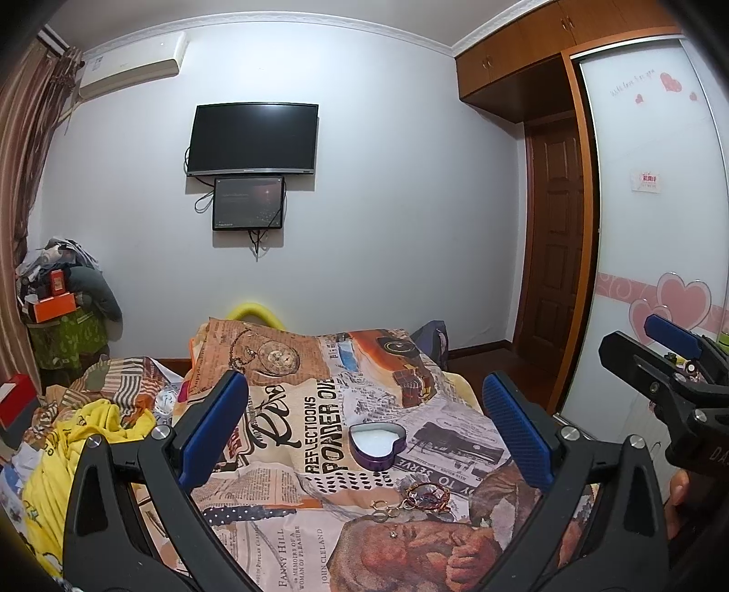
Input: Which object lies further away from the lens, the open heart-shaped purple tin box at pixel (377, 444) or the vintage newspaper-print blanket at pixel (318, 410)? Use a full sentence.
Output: Of the open heart-shaped purple tin box at pixel (377, 444) and the vintage newspaper-print blanket at pixel (318, 410), the more distant from the viewpoint is the vintage newspaper-print blanket.
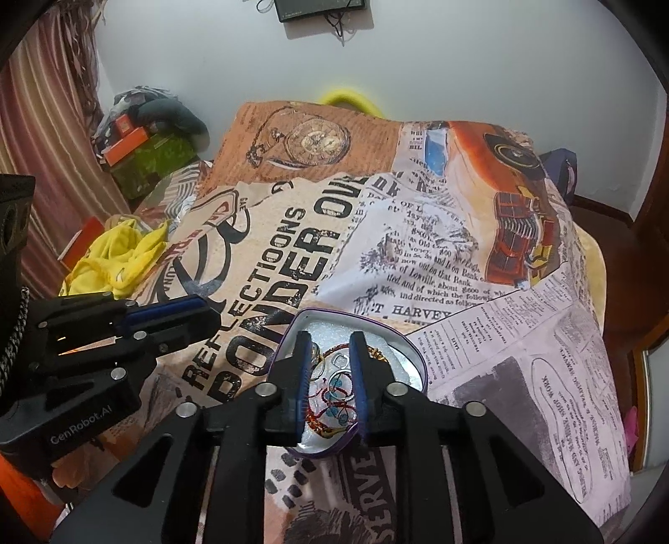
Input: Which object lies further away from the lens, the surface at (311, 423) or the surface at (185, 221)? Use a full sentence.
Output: Of the surface at (311, 423) and the surface at (185, 221), the more distant from the viewpoint is the surface at (185, 221).
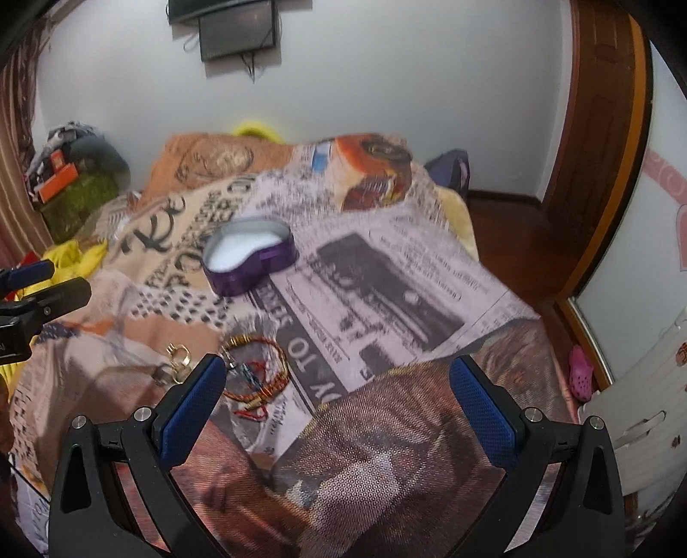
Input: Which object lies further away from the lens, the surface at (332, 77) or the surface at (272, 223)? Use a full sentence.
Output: Of the surface at (332, 77) and the surface at (272, 223), the more distant from the viewpoint is the surface at (332, 77).
